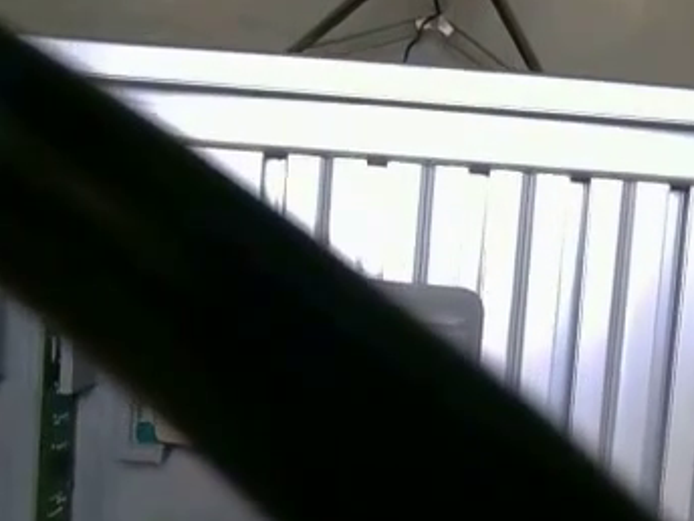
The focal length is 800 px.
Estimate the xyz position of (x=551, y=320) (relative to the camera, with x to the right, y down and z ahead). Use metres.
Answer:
(0.082, 0.024, 0.312)

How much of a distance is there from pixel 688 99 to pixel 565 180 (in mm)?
58

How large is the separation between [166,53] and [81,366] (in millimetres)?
124

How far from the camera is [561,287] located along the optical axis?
31.3 centimetres

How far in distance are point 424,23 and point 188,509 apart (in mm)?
876

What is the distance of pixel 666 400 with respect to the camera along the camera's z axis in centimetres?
31.0

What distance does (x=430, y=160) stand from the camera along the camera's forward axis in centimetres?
31.5

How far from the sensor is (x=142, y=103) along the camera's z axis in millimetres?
321

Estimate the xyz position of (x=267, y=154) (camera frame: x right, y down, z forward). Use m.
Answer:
(-0.031, -0.041, 0.319)

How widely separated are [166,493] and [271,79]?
16.7 cm

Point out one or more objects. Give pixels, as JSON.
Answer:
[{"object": "thick black cable", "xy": [259, 370]}]

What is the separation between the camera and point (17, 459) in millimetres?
312

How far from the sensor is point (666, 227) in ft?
1.024

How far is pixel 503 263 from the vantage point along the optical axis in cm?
31.3

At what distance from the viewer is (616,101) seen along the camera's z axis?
312 mm
